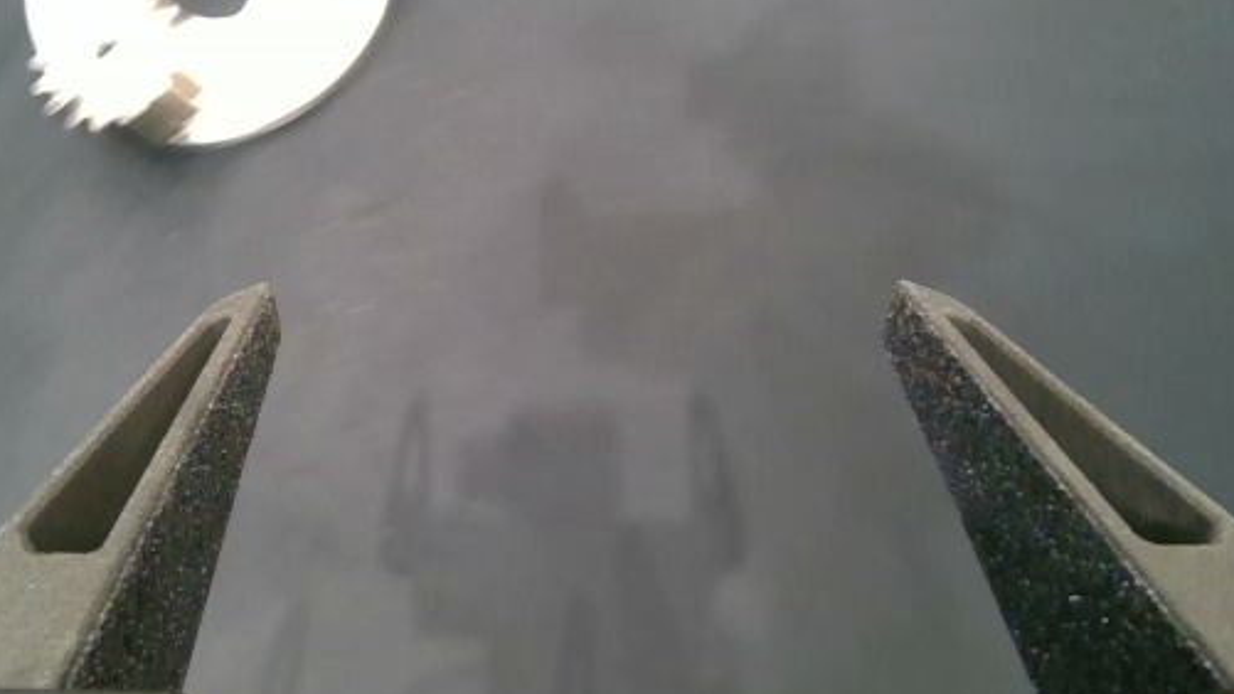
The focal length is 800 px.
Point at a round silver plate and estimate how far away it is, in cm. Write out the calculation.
Pixel: (166, 72)
Endpoints: (28, 23), (380, 23)
Size in pixels = 380 - 28 = 352 px
Actual size ≈ 14.5 cm
Depth = focal length × actual size / size in pixels = 800 × 14.5 / 352 = 33.0 cm
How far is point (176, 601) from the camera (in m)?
0.088
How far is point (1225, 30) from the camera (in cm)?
30.5
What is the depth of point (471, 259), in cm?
31.3
